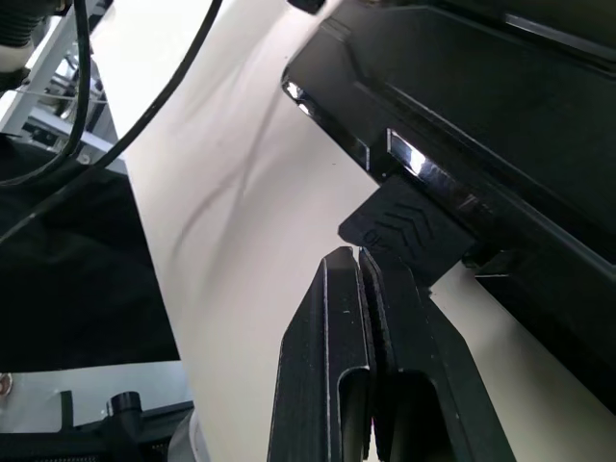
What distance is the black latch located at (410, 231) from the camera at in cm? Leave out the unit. 9.0
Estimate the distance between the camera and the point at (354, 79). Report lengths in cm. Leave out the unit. 11.6
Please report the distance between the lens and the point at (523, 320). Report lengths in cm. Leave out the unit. 8.2
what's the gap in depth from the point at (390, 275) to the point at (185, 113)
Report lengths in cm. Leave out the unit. 16.6
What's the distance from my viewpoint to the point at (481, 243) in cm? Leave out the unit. 8.7
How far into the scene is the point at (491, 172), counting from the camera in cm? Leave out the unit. 8.9
